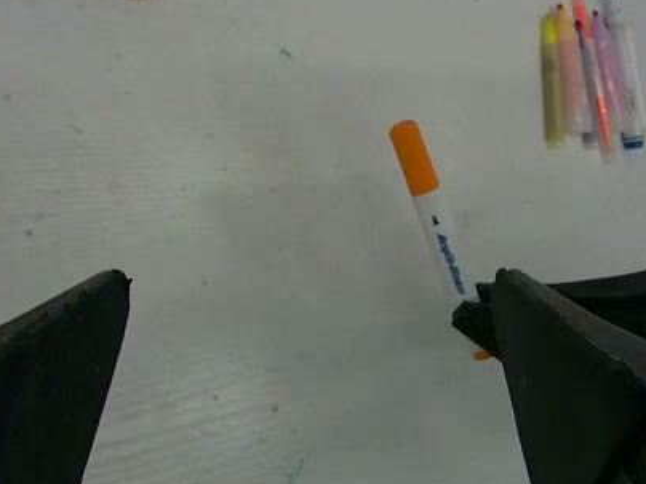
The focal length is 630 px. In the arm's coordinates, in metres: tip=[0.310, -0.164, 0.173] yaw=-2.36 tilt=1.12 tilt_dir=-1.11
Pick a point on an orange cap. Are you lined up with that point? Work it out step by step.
Orange cap: at (418, 170)
Where the gripper would land, going straight down: (130, 284)
Error right in the picture ≈ 0.086 m
Error up in the picture ≈ 0.046 m
Picture right, in the arm's axes = (cos(yaw), sin(yaw)) = (cos(-2.36), sin(-2.36)) = (-0.710, -0.704)
Picture up, in the arm's axes = (-sin(yaw), cos(yaw)) = (0.704, -0.710)
Move = error right × picture right + error up × picture up = 0.086 × (-0.710, -0.704) + 0.046 × (0.704, -0.710) = (-0.029, -0.093) m
Target = tip + move = (0.310, -0.164) + (-0.029, -0.093) = (0.281, -0.257) m
Distance to move = √((-0.029)² + (-0.093)²) = 0.097 m
Lined up (within 0.02 m)? 0.097 ≥ 0.02, so no
